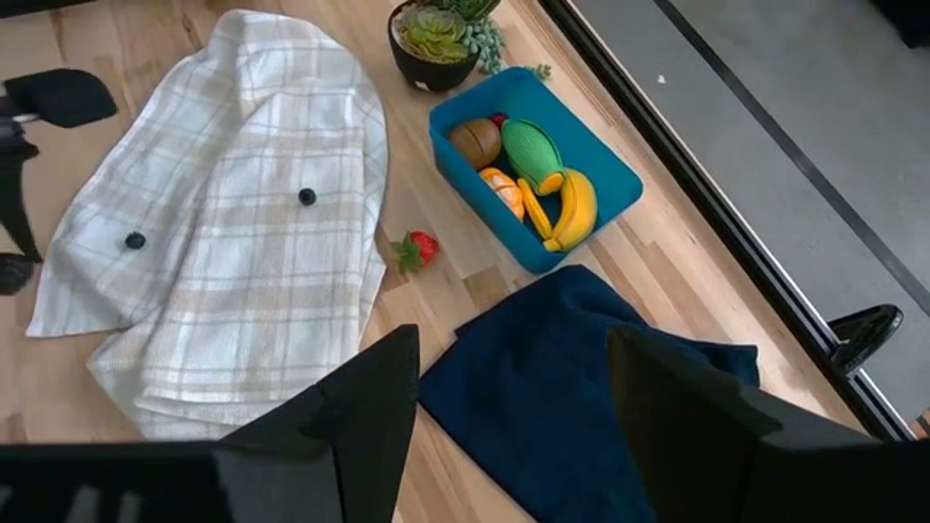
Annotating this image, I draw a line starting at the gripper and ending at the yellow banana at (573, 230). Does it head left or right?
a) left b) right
b) right

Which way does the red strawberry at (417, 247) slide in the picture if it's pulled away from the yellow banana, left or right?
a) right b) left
b) left

